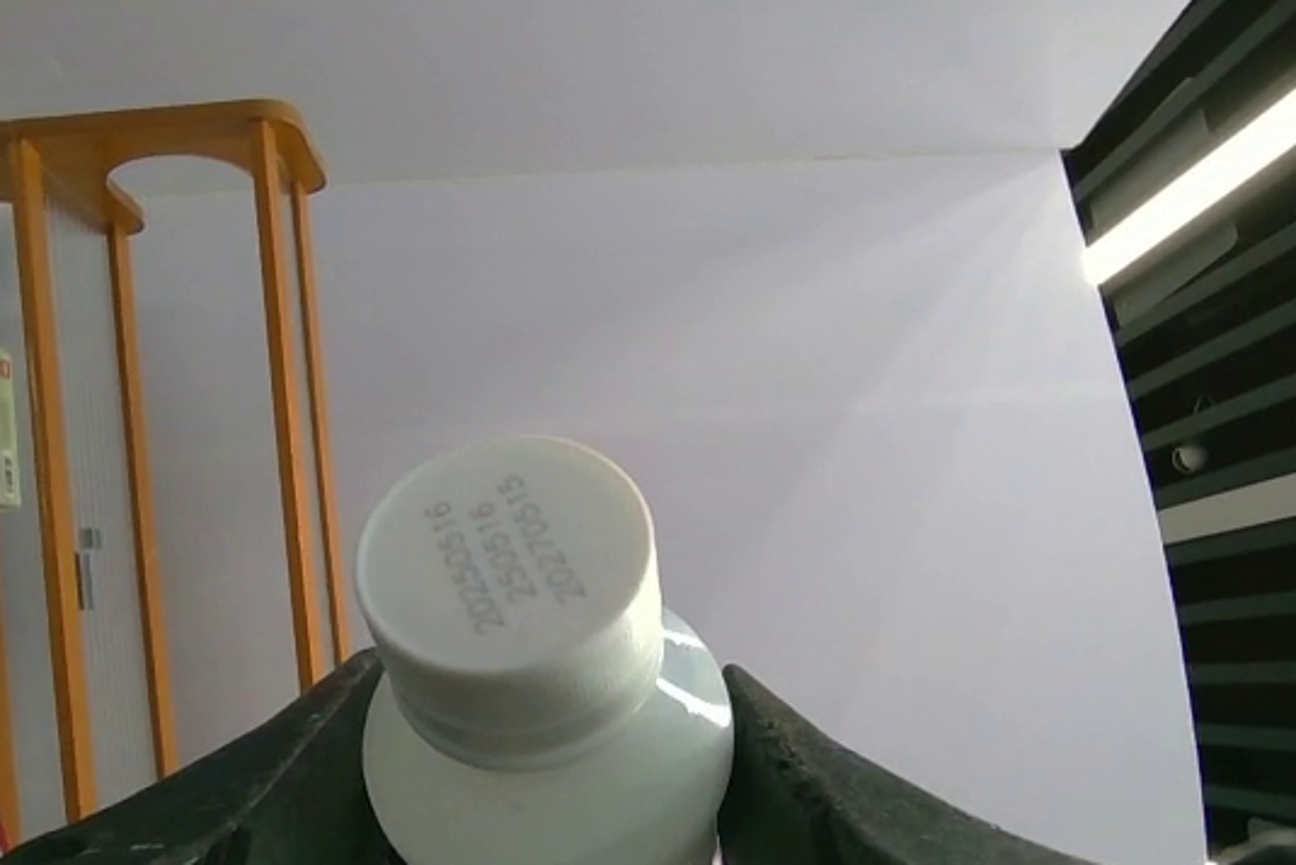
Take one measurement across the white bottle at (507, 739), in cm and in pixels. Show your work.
Actual size ~ 4.6 cm
Opposite edges: (370, 792), (714, 660)
Size in the image = sqrt((714 - 370)**2 + (792 - 660)**2) = 368 px
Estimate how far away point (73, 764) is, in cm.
51.4
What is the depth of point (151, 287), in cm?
82.9
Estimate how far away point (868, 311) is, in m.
0.847
